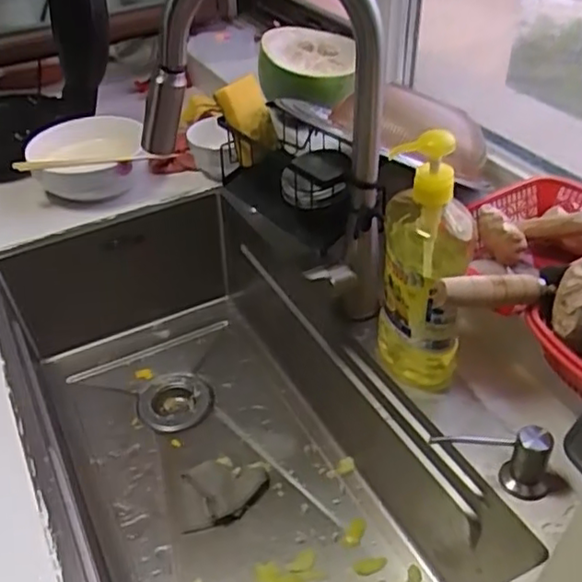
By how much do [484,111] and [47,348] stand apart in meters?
0.856

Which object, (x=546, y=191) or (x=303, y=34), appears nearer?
(x=546, y=191)

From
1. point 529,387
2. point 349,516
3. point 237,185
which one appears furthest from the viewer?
point 237,185

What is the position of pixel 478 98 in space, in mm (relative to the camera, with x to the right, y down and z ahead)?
(324, -333, 1157)

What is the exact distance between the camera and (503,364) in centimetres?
74.0

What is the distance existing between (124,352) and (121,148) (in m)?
0.357

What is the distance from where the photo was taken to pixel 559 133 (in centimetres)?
114.9

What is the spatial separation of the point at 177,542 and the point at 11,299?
45.6 centimetres

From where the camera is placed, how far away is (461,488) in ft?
2.147

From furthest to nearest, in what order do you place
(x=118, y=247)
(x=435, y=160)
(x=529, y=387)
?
(x=118, y=247) > (x=529, y=387) > (x=435, y=160)

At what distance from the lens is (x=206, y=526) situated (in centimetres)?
81.3

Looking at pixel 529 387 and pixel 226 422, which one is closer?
pixel 529 387

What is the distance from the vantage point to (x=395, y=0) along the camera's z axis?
0.953m

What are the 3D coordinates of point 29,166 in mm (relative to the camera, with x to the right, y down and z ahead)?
(-406, -193, 988)

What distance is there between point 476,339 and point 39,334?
2.279 feet

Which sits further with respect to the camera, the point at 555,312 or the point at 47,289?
the point at 47,289

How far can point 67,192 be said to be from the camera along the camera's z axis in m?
1.028

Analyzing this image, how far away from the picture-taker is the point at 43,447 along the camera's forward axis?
2.220 ft

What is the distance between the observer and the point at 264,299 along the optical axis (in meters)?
1.183

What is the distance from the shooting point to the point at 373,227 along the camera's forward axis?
72.2cm

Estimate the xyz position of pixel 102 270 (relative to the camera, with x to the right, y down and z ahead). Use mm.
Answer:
(-302, -33, 1024)

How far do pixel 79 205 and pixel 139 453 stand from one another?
0.415 meters

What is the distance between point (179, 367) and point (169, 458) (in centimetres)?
18.4
